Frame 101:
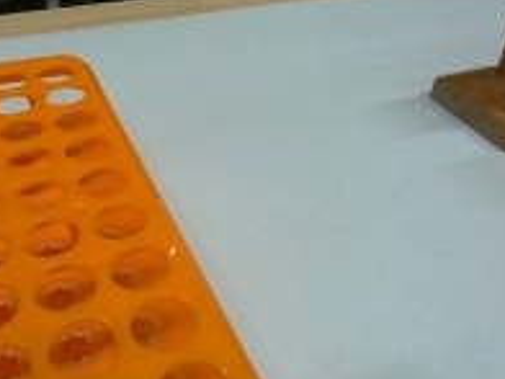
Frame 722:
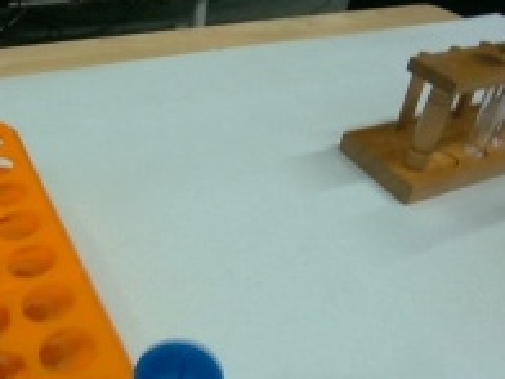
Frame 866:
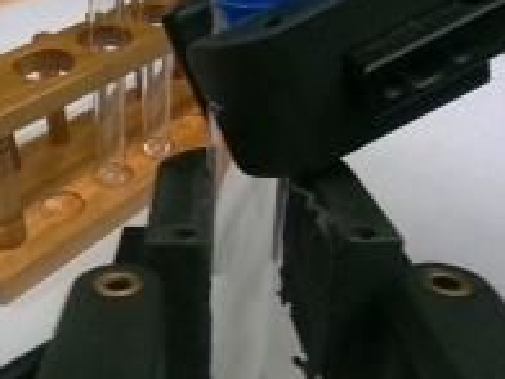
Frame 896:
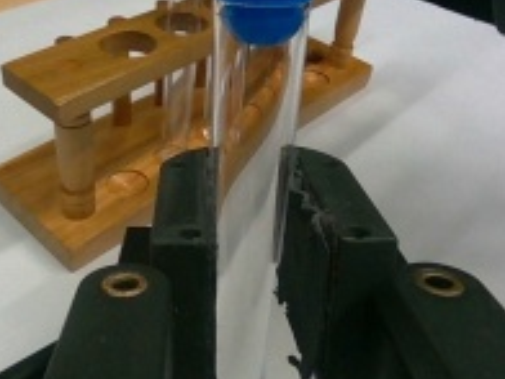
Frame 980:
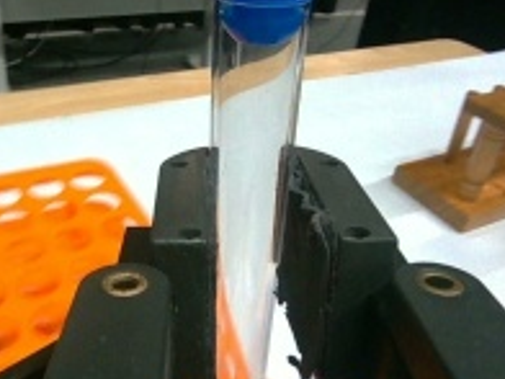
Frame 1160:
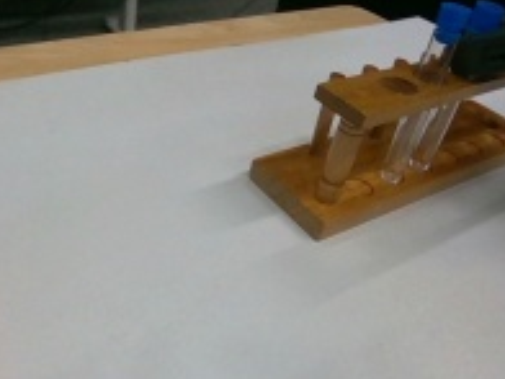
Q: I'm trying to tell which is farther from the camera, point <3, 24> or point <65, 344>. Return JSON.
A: {"value": "point <3, 24>"}
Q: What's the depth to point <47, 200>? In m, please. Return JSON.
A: {"value_m": 0.312}
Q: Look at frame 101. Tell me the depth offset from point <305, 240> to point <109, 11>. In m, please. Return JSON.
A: {"value_m": 0.235}
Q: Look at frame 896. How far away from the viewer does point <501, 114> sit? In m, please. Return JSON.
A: {"value_m": 0.377}
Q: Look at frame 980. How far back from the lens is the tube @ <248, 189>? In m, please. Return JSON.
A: {"value_m": 0.081}
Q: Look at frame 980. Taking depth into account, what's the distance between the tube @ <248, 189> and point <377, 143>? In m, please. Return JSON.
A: {"value_m": 0.419}
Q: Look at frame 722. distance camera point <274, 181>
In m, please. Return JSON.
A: {"value_m": 0.360}
